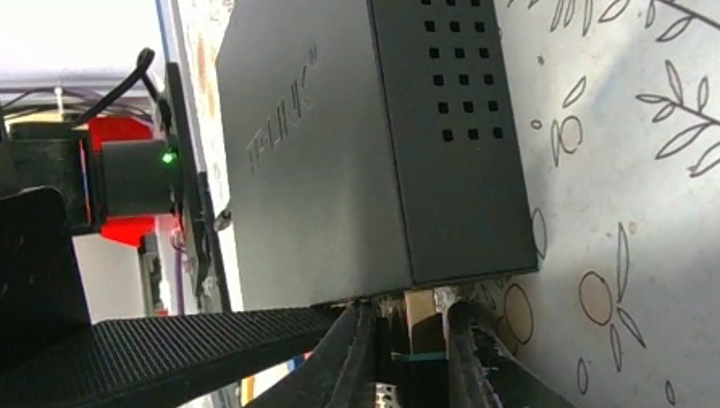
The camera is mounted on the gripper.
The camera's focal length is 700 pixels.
What distance is the surface at column 217, row 18 from the camera at? Answer in millimeters. Format: JSON
Answer:
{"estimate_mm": 410}
Estimate depth: the black plug near column 414, row 399. Answer in millimeters. Format: JSON
Answer:
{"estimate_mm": 133}
Who's closer to the camera, the surface at column 481, row 242 or the surface at column 13, row 236? Format: JSON
Answer:
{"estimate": "surface at column 481, row 242"}
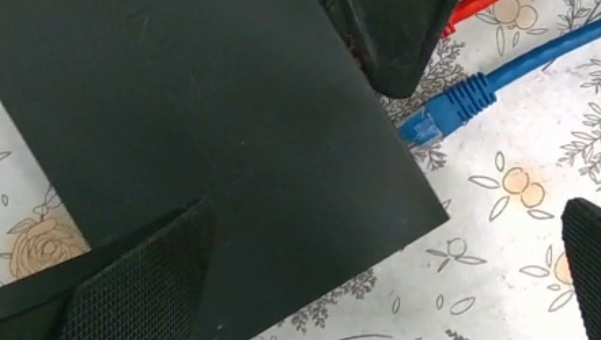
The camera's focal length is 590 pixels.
What distance is the surface at column 351, row 21 from the camera at? Answer in millimeters. Format: JSON
Answer:
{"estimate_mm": 171}
Estimate depth: the switch near column 161, row 59. Answer in millimeters. Format: JSON
Answer:
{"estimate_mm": 186}
Who's closer to the camera, the surface at column 102, row 283 or the surface at column 86, row 167? Format: JSON
Answer:
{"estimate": "surface at column 102, row 283"}
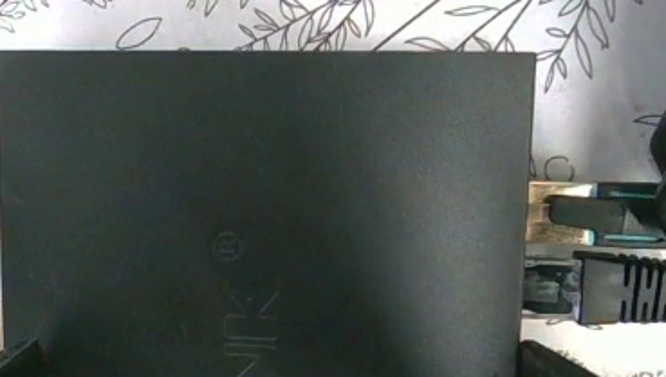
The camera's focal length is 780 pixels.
What distance is the switch near column 262, row 264 from the camera at? Answer in millimeters. Format: JSON
Answer:
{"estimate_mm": 142}
Estimate depth: the black ribbed plug near column 625, row 287. Answer in millimeters. Format: JSON
Answer:
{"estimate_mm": 147}
